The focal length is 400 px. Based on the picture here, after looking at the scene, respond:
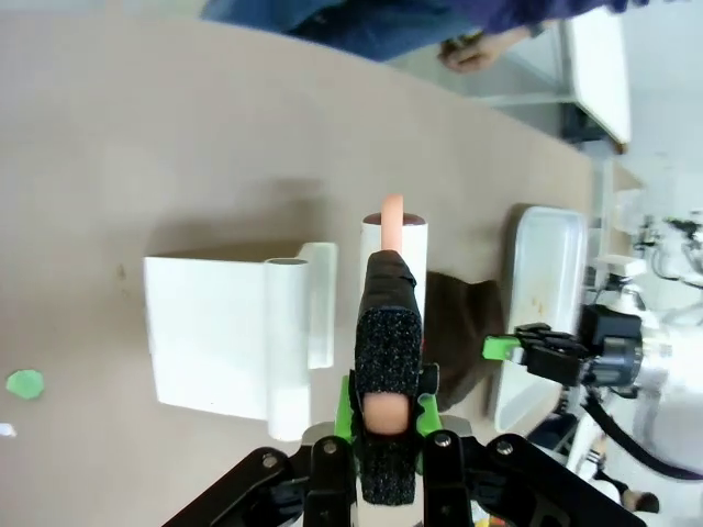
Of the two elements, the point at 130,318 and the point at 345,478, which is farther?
the point at 130,318

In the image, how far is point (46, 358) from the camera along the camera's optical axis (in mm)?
196

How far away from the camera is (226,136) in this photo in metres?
0.26

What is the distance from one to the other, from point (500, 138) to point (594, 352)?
11.69 inches

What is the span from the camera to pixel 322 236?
326mm

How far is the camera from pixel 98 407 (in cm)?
22.2

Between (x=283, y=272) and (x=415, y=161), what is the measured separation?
0.758ft

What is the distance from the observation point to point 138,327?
0.777ft

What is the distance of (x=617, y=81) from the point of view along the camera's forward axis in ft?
3.15

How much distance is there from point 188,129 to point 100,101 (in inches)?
2.49

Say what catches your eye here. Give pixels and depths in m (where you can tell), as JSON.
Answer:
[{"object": "roll", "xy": [414, 253]}, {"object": "handle", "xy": [387, 362], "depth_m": 0.112}]

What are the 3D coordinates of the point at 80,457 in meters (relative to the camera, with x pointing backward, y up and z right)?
(-0.213, -0.133, -0.191)

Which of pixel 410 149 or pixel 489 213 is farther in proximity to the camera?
pixel 489 213

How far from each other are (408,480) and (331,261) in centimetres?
20.9

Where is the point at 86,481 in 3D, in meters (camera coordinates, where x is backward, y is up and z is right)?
(-0.216, -0.155, -0.194)

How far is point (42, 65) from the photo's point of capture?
163 mm

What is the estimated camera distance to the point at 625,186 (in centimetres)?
186.1

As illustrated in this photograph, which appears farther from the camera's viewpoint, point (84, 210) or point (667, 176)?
point (667, 176)
